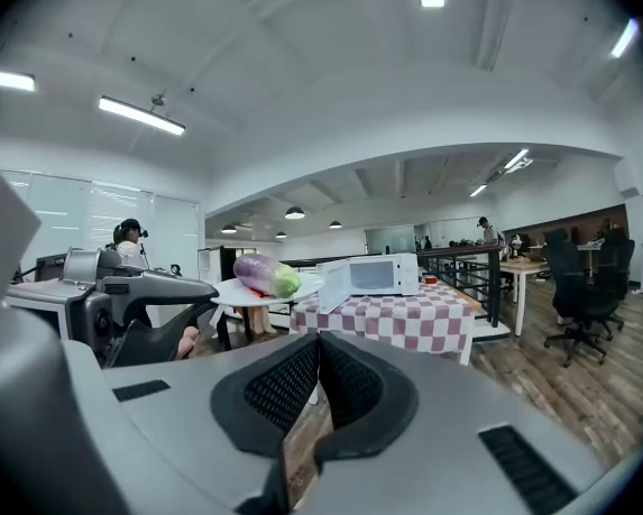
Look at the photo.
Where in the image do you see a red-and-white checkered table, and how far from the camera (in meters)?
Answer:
<403, 314>, 0.74 m
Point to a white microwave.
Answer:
<374, 274>
